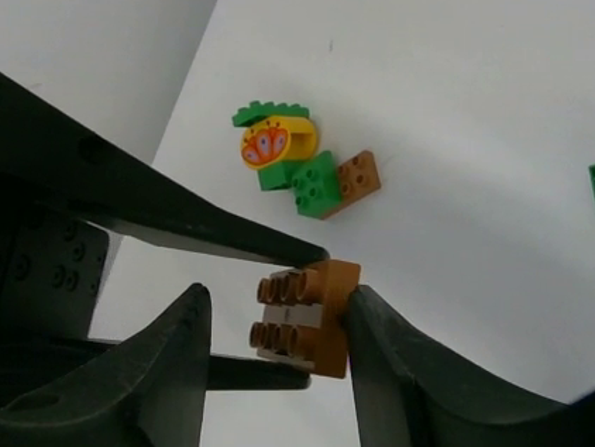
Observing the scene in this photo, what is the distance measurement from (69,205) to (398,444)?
0.104 m

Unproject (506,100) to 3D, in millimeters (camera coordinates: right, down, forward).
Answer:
(133, -78, 354)

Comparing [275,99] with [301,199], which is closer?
[301,199]

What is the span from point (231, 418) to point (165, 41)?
47.8cm

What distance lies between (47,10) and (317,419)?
1.746 feet

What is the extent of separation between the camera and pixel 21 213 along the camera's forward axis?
152 mm

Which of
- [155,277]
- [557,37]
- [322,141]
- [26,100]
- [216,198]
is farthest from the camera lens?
[155,277]

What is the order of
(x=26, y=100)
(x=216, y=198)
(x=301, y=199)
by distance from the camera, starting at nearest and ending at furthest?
(x=26, y=100) → (x=301, y=199) → (x=216, y=198)

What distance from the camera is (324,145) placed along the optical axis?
470 millimetres

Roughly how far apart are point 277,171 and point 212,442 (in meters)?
0.257

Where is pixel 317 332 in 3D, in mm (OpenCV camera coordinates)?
(6, 30, 154)

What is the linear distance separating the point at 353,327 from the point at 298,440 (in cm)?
33.1

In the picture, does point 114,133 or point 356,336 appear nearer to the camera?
point 356,336

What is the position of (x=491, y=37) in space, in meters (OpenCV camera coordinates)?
(0.130, -0.125, 0.370)

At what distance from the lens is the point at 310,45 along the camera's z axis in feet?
1.664

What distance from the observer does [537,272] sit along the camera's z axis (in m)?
0.322

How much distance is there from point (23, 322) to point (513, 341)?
0.879 feet

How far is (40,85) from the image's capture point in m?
0.651

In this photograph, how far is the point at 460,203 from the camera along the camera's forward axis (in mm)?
366

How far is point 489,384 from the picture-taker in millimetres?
81

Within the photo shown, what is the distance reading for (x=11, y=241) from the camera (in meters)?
0.150

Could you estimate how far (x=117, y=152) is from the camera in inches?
5.66

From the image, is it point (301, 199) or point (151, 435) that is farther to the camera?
point (301, 199)
